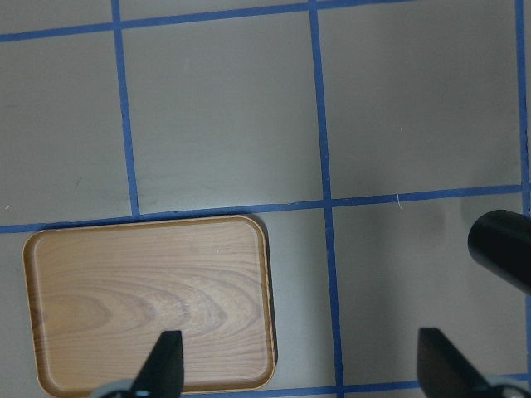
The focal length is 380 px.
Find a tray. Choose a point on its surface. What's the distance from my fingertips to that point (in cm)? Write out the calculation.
Where the fingertips would meet: at (297, 338), depth ≈ 16.0 cm
Tray: at (109, 286), depth ≈ 49.5 cm
Ahead = object depth - fingertip depth = 49.5 - 16.0 = 33.5 cm
Right of the fingertips ≈ -21.7 cm
Down from the fingertips ≈ 5.5 cm
Straight-line distance = √(ahead² + right² + down²) = √(33.5² + (-21.7)² + 5.5²) = 40.3 cm
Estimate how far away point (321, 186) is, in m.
0.481
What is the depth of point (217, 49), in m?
0.475
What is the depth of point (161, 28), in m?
0.476
